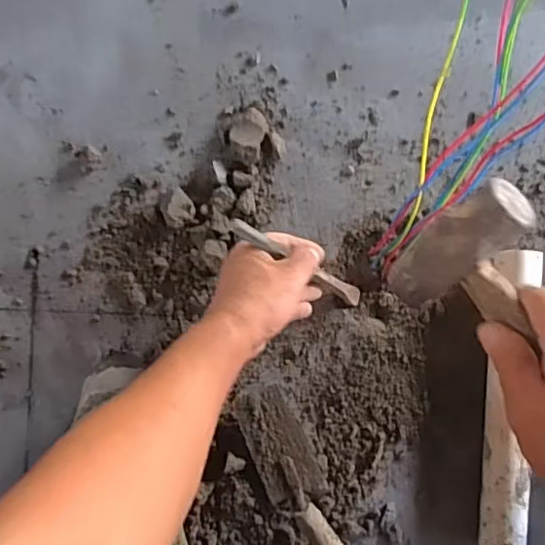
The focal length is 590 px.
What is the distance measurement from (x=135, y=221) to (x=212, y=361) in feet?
0.862

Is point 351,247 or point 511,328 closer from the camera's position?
point 511,328

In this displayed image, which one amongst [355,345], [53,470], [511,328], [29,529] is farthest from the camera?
[355,345]

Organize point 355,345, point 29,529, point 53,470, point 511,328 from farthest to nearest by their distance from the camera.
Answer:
point 355,345 > point 511,328 > point 53,470 > point 29,529

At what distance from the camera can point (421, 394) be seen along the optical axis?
62.8 cm

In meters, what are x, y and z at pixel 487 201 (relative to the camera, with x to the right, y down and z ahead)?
(0.130, -0.042, 0.349)

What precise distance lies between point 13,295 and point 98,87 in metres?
0.234

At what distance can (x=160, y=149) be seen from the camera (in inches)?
25.46

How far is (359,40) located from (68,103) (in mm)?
320

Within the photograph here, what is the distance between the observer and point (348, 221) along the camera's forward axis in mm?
647

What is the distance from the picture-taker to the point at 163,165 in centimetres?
64.5

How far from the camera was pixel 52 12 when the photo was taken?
0.657 metres

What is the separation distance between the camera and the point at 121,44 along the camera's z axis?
25.85 inches

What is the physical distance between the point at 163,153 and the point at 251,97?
0.372 ft

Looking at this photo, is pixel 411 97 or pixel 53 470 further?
pixel 411 97

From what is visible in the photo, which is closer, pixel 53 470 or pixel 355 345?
pixel 53 470

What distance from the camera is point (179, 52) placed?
25.96 inches

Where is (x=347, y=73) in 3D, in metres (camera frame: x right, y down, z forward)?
(0.085, -0.218, 0.664)

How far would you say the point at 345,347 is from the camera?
0.635 meters

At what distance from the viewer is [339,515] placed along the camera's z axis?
2.008 feet

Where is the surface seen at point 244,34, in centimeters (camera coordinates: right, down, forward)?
(-2.8, -25.6, 66.4)

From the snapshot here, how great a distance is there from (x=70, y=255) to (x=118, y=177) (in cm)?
9.5

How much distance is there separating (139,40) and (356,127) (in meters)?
0.248
